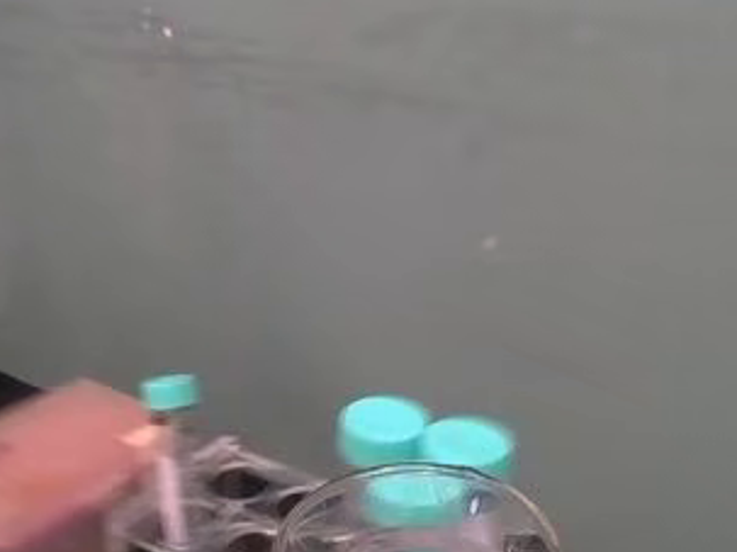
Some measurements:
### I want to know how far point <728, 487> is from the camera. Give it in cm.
70.9 centimetres

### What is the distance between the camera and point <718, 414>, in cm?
69.3 centimetres

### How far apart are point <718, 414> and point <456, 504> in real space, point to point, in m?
0.591 metres

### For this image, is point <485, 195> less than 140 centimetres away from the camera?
yep

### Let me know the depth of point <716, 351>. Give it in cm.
67.8 centimetres

